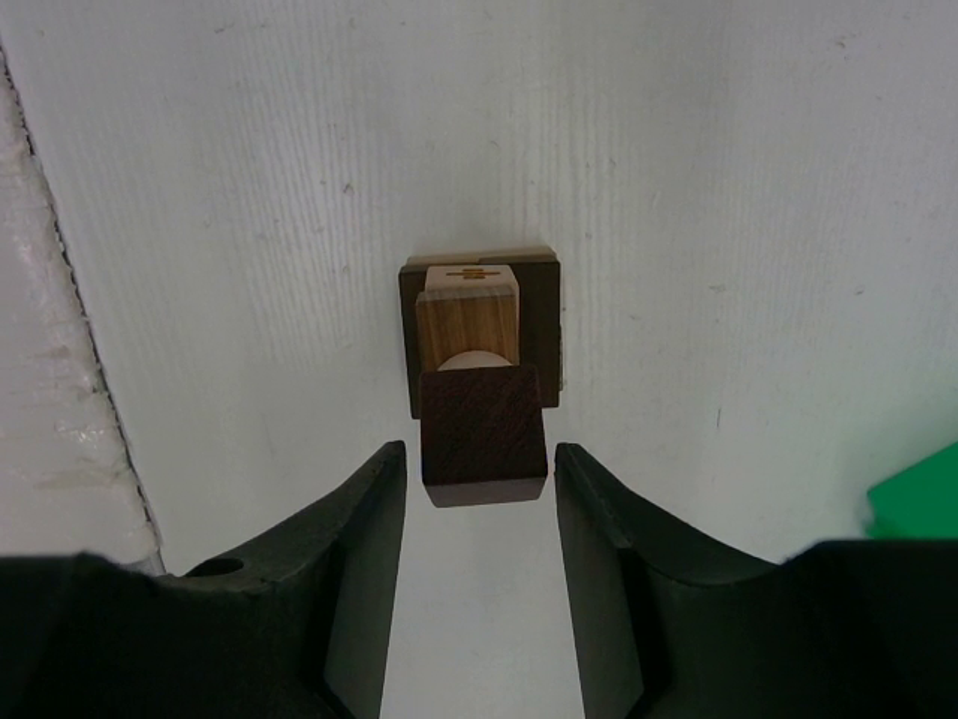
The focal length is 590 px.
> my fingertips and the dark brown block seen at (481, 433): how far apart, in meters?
0.009 m
